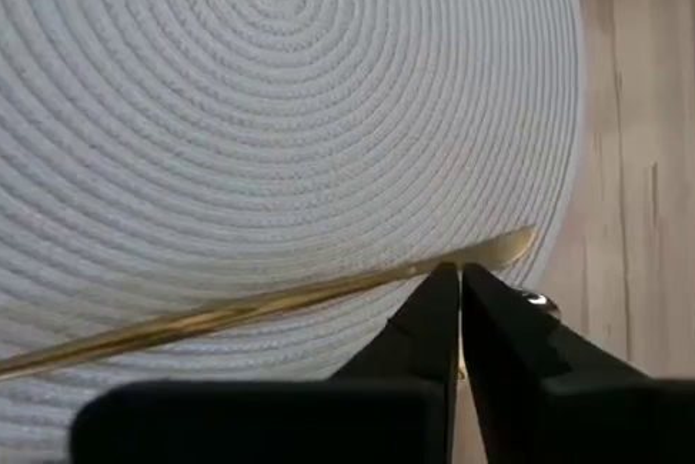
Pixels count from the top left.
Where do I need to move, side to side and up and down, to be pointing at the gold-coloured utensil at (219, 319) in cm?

left 7.7 centimetres, then down 3.3 centimetres

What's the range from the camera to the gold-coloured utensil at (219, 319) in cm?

15.4 centimetres

